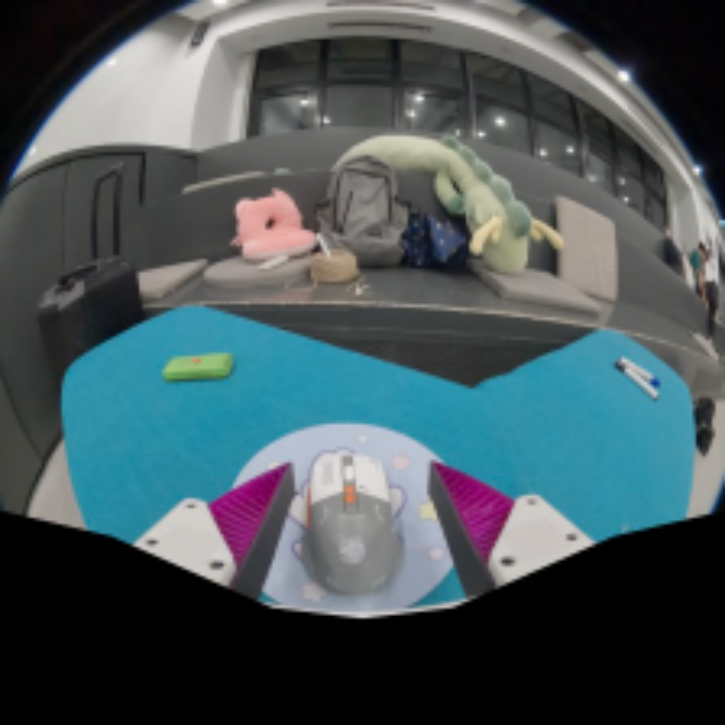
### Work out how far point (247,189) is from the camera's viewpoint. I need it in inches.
About 39.0 inches.

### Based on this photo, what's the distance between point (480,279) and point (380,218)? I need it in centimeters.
About 43.2 centimeters.

